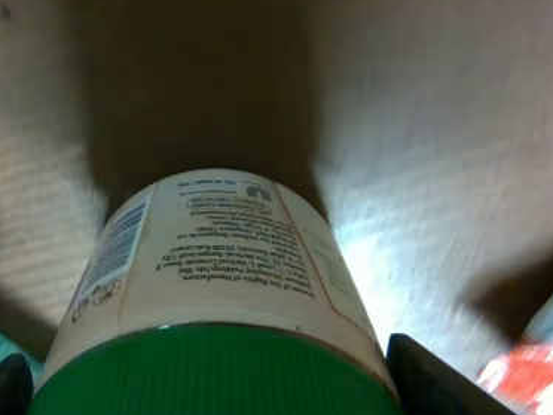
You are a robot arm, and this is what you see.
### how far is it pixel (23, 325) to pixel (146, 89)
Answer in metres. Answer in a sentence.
The straight-line distance between pixel (23, 325) and pixel (146, 89) is 0.087 m.

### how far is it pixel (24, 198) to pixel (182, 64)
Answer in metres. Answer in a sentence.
The straight-line distance between pixel (24, 198) and pixel (182, 64) is 0.057 m.

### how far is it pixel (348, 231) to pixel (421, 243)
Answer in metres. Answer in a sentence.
The straight-line distance between pixel (348, 231) and pixel (421, 243) is 0.020 m.

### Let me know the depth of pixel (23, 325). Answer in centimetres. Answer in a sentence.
The z-distance from the camera to pixel (23, 325) is 14.2 cm.

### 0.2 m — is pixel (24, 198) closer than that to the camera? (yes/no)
yes

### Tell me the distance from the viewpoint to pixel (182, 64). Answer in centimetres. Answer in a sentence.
The estimated depth of pixel (182, 64) from the camera is 11.1 cm.

